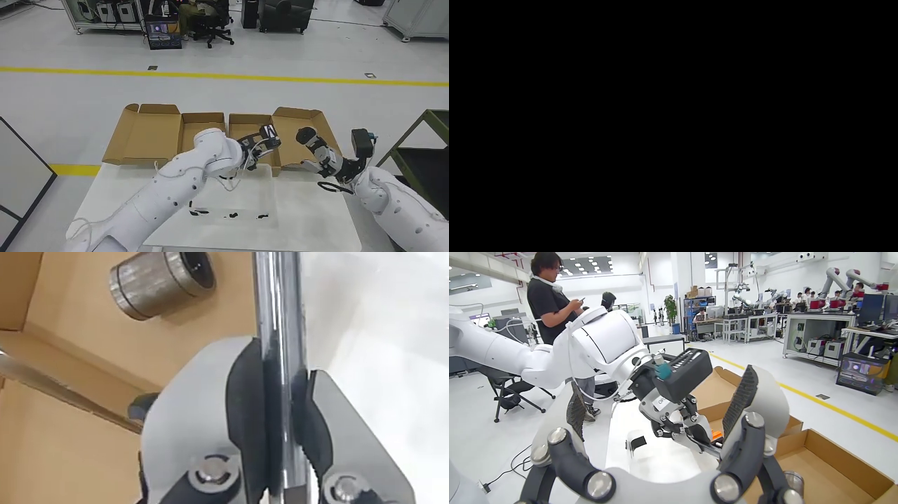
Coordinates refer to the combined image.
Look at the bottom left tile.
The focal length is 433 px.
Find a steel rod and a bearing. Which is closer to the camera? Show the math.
Steel rod: pixel (277, 262), depth ~ 11.9 cm
Bearing: pixel (160, 273), depth ~ 32.8 cm
Compare the depths: 11.9 < 32.8
Closer: steel rod
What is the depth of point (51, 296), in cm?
43.2
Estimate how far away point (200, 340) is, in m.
0.37
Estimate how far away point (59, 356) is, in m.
0.41
